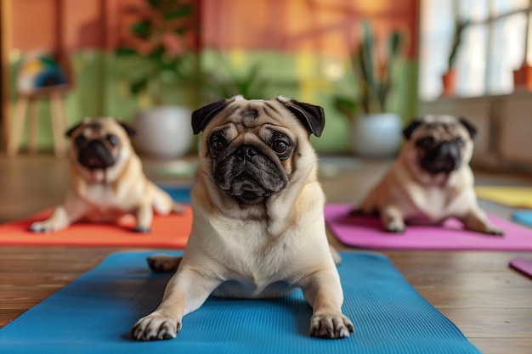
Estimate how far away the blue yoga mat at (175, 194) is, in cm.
464.8
